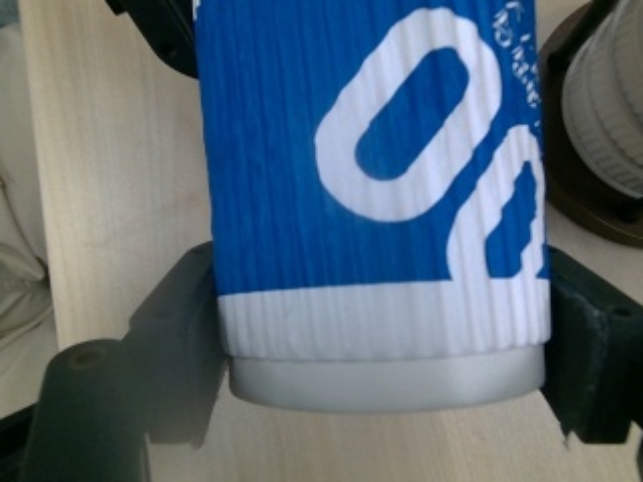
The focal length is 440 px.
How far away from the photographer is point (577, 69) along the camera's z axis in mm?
155

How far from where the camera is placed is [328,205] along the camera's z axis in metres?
0.063

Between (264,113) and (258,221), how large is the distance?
16mm

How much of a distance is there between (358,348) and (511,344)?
23 millimetres

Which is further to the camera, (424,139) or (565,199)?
(565,199)

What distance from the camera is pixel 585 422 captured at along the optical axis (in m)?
0.069

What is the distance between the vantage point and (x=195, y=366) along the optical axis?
7.1 cm

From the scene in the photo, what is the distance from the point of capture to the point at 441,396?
62mm

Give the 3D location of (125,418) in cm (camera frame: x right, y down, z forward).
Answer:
(-2.5, 2.3, 5.6)

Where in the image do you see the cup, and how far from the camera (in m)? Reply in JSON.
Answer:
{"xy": [376, 181], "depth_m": 0.062}

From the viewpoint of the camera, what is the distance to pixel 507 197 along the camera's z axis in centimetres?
6.4

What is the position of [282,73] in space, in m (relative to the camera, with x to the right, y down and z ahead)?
(-0.006, -0.025, 0.064)

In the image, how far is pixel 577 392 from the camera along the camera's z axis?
70 mm

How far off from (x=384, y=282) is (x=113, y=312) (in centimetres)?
16.1

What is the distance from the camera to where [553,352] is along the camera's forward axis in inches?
3.07

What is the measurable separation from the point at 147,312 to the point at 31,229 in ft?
0.944

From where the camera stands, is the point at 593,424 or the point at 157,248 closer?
the point at 593,424
